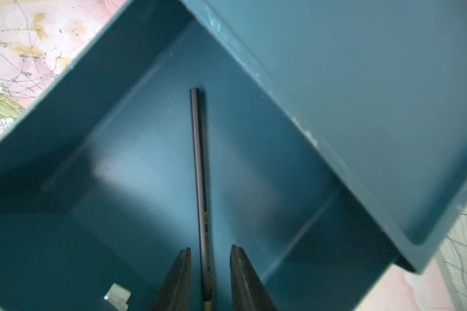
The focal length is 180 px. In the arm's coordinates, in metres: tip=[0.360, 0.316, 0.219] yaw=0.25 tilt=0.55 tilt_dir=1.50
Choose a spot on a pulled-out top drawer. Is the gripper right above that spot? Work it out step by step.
Pulled-out top drawer: pixel (38, 154)
Where the gripper would land: (199, 229)
Offset right in the image ≈ -0.096 m
Offset up in the image ≈ 0.051 m
Image right, in the arm's axes = (cos(yaw), sin(yaw)) = (cos(0.25), sin(0.25)) = (0.969, 0.247)
Image up, in the arm's axes = (-sin(yaw), cos(yaw)) = (-0.247, 0.969)
Move = offset right · image right + offset up · image up = -0.096 · (0.969, 0.247) + 0.051 · (-0.247, 0.969) = (-0.106, 0.026) m
New position = tip + move = (0.360, 0.316) + (-0.106, 0.026) = (0.254, 0.342) m
Distance to move = √((-0.106)² + 0.026²) = 0.109 m
Lined up (within 0.02 m)? 0.109 ≥ 0.02, so no
